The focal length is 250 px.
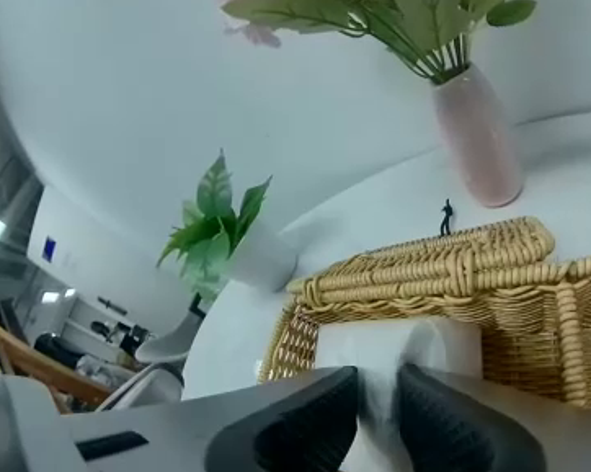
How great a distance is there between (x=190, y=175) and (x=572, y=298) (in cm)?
73.7

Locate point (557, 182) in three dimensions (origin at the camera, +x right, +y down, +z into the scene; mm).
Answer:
(231, -54, 138)

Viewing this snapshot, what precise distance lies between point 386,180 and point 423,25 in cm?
25.5

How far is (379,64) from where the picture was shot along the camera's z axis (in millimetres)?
245

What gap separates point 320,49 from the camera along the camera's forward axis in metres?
0.265

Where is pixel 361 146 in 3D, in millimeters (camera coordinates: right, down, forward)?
(95, -139, 355)

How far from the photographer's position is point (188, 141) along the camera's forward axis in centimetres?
53.9

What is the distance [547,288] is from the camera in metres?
0.063

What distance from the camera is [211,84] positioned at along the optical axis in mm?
383

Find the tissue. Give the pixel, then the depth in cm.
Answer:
(400, 348), 9.4 cm

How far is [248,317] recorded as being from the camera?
43.2 cm

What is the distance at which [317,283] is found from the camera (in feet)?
0.542

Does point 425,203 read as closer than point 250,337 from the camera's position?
Yes

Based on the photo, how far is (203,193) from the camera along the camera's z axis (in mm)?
329

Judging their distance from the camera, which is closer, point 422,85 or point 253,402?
point 253,402

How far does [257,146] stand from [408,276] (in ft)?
1.365

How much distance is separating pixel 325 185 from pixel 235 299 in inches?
11.69

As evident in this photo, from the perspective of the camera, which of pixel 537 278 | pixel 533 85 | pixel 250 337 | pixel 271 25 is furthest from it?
pixel 250 337
